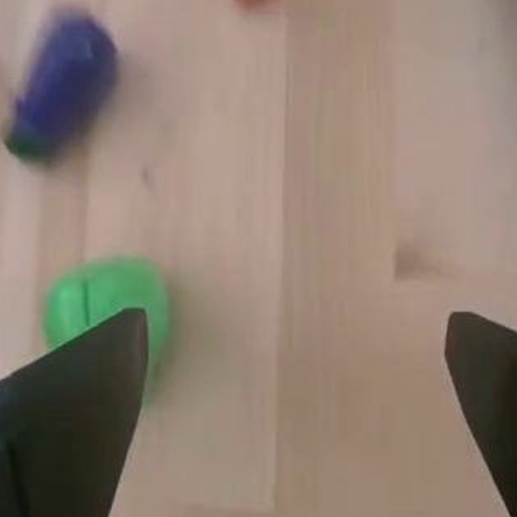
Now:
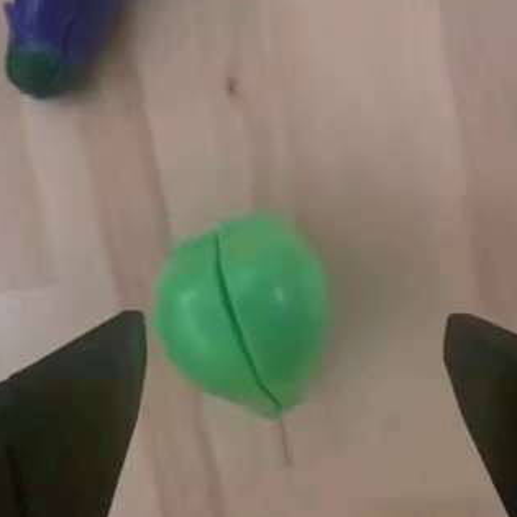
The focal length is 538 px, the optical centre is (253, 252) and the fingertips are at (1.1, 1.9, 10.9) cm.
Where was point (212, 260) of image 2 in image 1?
[86, 275]
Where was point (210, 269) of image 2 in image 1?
[83, 280]
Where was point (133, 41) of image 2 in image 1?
[92, 134]
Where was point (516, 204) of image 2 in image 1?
[311, 287]
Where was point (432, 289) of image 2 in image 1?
[247, 342]
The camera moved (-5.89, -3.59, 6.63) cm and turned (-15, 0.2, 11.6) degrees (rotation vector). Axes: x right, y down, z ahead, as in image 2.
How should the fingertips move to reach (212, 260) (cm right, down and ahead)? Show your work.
Match in image 1: (86, 275)
Lens distortion: small
With the camera's turn undone = (86, 275) rotated by (15, -0.2, -11.6) degrees = (75, 168)
Disparity in x = 75 - 212 = -137 px
Pixels from centre = 75 - 253 = -178 px
Depth = (focal length * move right - pixels from centre * move ahead) / disparity = (538 * (-5.89) - (-178) * 6.63) / (-137) = (-3168.82 - (-1180.14)) / (-137) = -1988.68 / (-137) = 14.5 cm
Right of the camera = (x - centre x) * depth / focal length = (212 - 253) * 14.5 / 538 = -1.1 cm
Down from the camera = (y - centre y) * depth / focal length = (260 - 252) * 14.5 / 538 = 0.2 cm
From the fingertips = (right, down, depth) - fingertips = (-1.1, 0.2, 14.5) - (1.1, 1.9, 10.9) = (-2.2, -1.7, 3.6) cm
If I closed now, would that point be between the fingertips? no
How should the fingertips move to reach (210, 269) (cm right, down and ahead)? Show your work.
Match in image 1: (83, 280)
Lens distortion: small
With the camera's turn undone = (83, 280) rotated by (15, -0.2, -11.6) degrees = (74, 173)
Disparity in x = 74 - 210 = -136 px
Pixels from centre = 74 - 253 = -179 px
Depth = (focal length * move right - pixels from centre * move ahead) / disparity = (538 * (-5.89) - (-179) * 6.63) / (-136) = (-3168.82 - (-1186.77)) / (-136) = -1982.05 / (-136) = 14.6 cm
Right of the camera = (x - centre x) * depth / focal length = (210 - 253) * 14.6 / 538 = -1.2 cm
Down from the camera = (y - centre y) * depth / focal length = (269 - 252) * 14.6 / 538 = 0.5 cm
From the fingertips = (right, down, depth) - fingertips = (-1.2, 0.5, 14.6) - (1.1, 1.9, 10.9) = (-2.3, -1.4, 3.7) cm
If I closed now, would that point be between the fingertips? no
